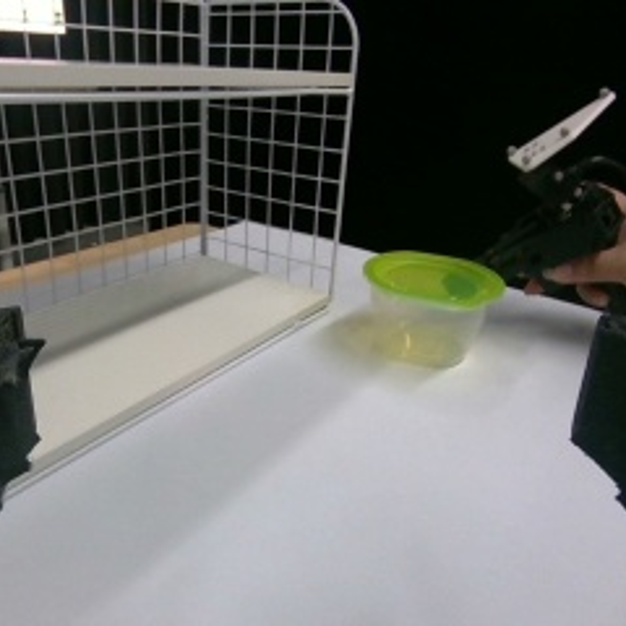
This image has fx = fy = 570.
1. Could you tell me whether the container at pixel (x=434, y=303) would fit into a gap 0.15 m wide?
Yes
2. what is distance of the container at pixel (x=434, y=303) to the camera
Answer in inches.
The container at pixel (x=434, y=303) sits about 14.9 in away.
